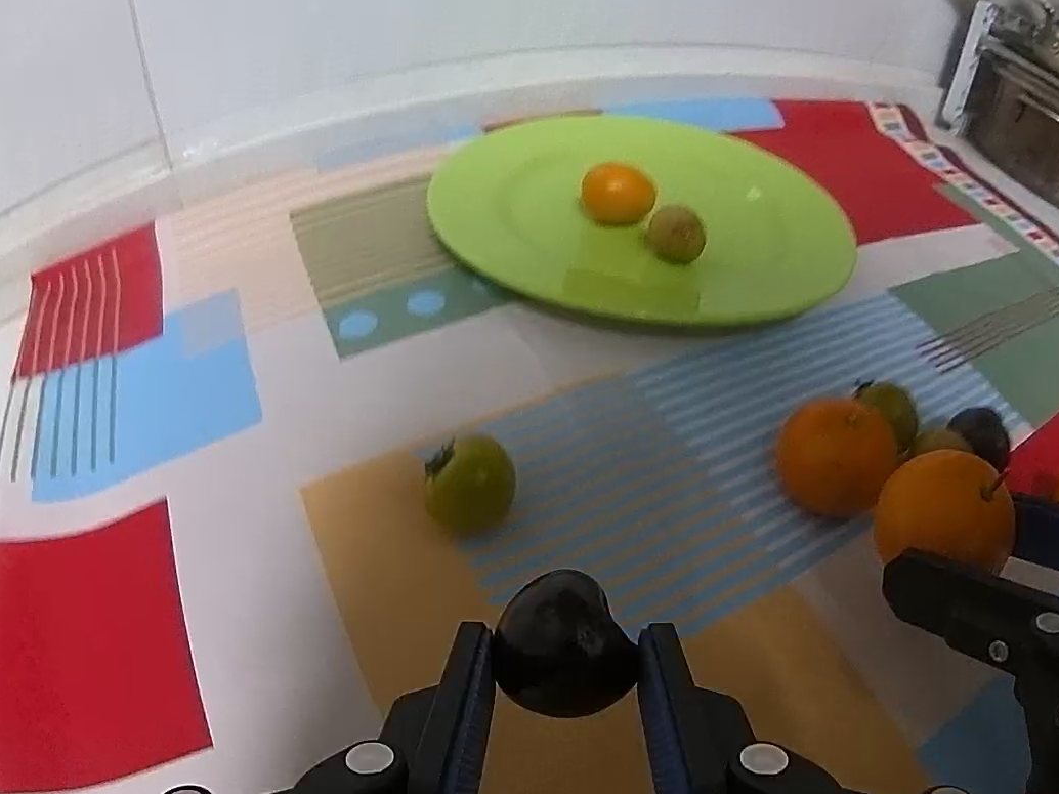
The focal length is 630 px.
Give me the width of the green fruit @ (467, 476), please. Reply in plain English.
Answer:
Close to 2.6 centimetres.
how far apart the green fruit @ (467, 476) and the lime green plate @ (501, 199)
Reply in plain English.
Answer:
Close to 18.5 centimetres.
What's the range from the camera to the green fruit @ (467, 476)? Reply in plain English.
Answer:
Looks like 17.5 centimetres.
